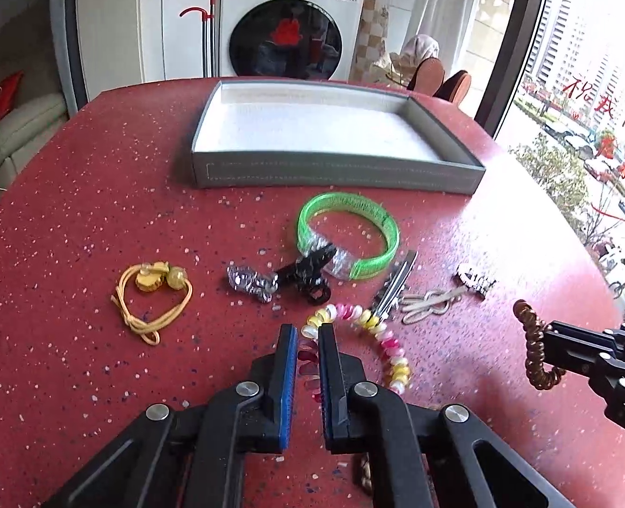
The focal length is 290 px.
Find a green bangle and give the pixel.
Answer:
[347, 208]

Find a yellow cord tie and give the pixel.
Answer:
(148,307)

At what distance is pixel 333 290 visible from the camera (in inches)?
7.30

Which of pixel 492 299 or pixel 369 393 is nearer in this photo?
pixel 369 393

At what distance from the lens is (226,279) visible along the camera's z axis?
0.592 feet

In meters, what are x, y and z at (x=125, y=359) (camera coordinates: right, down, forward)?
(-0.107, 0.060, 0.135)

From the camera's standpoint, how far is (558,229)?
0.937ft

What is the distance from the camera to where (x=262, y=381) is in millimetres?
83

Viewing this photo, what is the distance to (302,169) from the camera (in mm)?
237

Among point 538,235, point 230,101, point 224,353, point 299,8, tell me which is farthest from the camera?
point 299,8

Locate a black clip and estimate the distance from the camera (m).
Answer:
(309, 272), 0.169 m

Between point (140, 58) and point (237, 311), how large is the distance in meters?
1.09

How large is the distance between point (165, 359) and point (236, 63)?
1315 millimetres

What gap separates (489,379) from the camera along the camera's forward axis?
0.502 ft

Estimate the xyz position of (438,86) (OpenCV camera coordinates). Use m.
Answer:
(0.443, -0.589, 0.837)

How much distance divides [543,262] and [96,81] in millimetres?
1341

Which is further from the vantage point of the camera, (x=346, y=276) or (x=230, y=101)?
(x=230, y=101)

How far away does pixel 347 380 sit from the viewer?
8.4 centimetres

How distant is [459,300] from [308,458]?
14.8 centimetres

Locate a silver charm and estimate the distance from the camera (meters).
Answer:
[251, 283], 0.174 meters

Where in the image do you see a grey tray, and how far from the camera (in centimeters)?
(333, 172), 24.4 centimeters

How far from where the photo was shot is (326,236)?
21.7cm
